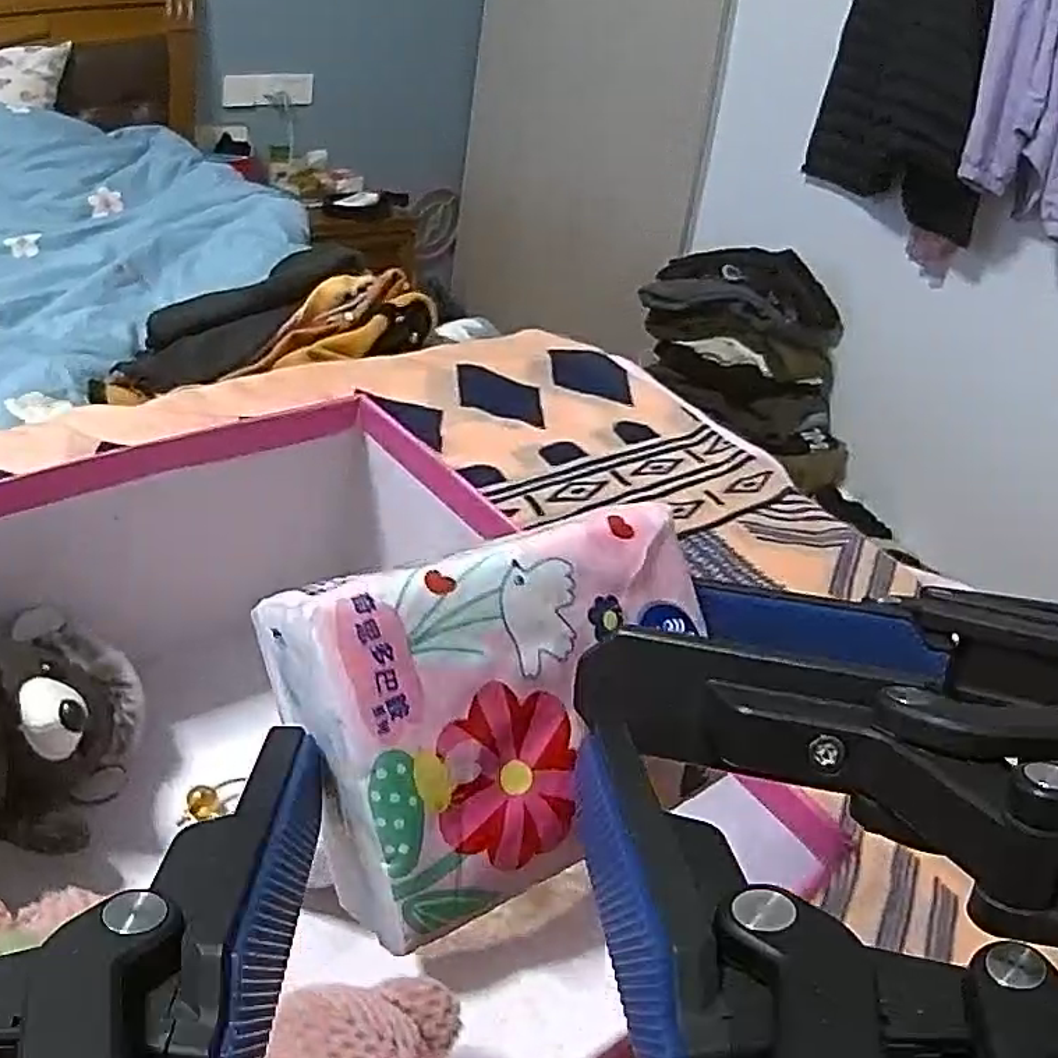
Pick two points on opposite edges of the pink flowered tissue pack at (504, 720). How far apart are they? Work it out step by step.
Actual span ~ 5.0 cm
Opposite edges: (461, 555), (545, 876)
Span in pixels = sqrt((545 - 461)**2 + (876 - 555)**2) = 332 px
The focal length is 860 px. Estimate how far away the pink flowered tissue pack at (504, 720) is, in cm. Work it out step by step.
Depth = focal length * actual span / span in pixels = 860 * 5.0 / 332 = 13.0 cm
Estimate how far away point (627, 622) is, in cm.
13.8
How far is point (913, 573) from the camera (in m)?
0.453
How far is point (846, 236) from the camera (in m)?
1.487
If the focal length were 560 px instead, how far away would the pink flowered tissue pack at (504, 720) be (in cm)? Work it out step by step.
Depth = focal length * actual span / span in pixels = 560 * 5.0 / 332 = 8.4 cm
